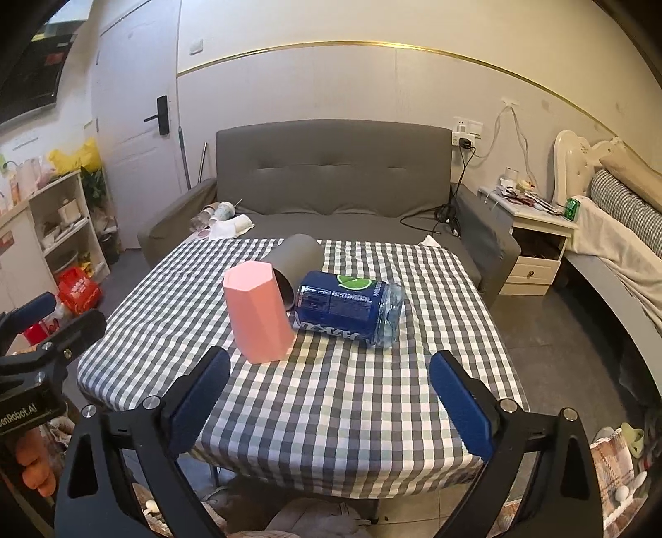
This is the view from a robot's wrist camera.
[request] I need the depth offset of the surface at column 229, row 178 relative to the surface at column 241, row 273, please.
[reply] Subtracting the depth of the surface at column 241, row 273 from that of the surface at column 229, row 178 gives 0.926 m.
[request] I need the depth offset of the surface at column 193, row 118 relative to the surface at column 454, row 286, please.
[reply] Subtracting the depth of the surface at column 454, row 286 from that of the surface at column 193, row 118 gives 0.707 m.
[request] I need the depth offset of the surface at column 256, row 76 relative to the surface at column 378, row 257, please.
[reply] Subtracting the depth of the surface at column 378, row 257 from that of the surface at column 256, row 76 gives 0.521 m.
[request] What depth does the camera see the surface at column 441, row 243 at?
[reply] In this image, the depth of the surface at column 441, row 243 is roughly 0.919 m.
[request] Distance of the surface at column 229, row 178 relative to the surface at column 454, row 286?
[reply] Straight-line distance, the surface at column 454, row 286 to the surface at column 229, row 178: 1.184 m.
